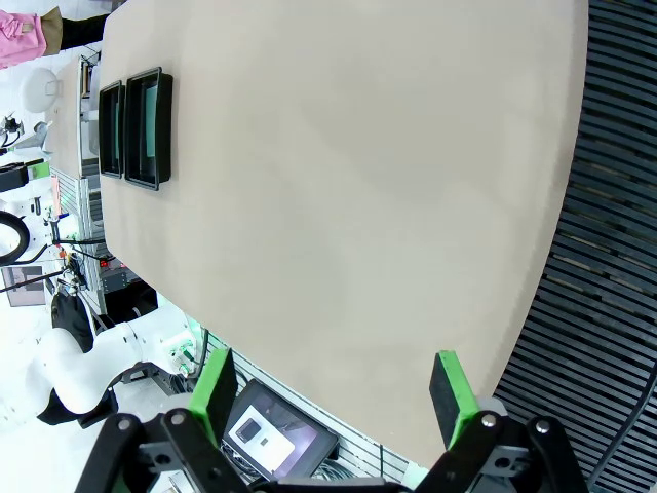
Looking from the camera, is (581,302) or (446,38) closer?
(581,302)

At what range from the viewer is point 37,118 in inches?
82.13

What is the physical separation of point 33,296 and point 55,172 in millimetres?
1190

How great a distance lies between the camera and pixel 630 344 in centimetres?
17.9

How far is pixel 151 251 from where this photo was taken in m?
0.639

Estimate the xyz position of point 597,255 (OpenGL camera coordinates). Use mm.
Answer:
(169, 1, -187)

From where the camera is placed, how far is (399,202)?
296 millimetres

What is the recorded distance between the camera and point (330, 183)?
337 millimetres

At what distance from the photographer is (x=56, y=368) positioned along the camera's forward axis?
25.00 inches

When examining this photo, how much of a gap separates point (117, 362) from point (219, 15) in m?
0.763

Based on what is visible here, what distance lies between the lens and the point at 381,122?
0.946ft

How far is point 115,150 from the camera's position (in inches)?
26.18

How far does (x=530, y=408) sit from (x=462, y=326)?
0.089 m

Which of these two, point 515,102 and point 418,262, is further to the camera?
point 418,262

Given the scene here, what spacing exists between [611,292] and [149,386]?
378.6 centimetres

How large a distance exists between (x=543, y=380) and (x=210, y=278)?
440 millimetres

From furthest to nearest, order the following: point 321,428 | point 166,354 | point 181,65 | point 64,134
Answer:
point 64,134 > point 166,354 > point 321,428 > point 181,65

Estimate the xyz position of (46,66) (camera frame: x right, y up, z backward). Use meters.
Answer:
(-2.322, 1.570, -2.078)

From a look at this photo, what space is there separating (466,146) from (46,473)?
2932 millimetres

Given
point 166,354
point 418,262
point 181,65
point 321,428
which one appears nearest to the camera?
point 418,262

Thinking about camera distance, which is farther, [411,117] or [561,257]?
[411,117]

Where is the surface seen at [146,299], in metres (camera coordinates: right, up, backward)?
(-1.289, -0.302, -2.373)

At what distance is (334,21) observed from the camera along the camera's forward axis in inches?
11.31
